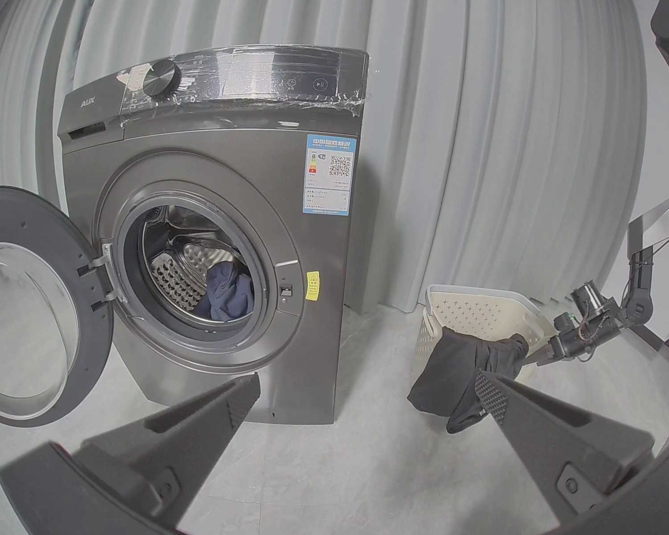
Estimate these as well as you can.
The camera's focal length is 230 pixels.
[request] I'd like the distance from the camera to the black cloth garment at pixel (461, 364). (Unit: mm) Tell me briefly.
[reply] Approximately 453 mm.
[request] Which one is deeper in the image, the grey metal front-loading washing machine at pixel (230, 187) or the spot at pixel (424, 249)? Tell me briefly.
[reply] The spot at pixel (424, 249) is farther.
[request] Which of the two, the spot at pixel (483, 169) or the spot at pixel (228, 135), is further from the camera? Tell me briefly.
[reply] The spot at pixel (483, 169), I'd say.
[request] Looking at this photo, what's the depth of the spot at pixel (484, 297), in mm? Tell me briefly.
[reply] Roughly 672 mm.
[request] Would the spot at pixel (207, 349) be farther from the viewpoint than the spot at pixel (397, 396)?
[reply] No
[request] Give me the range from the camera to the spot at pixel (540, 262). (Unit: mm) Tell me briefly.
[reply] Looks like 1022 mm.
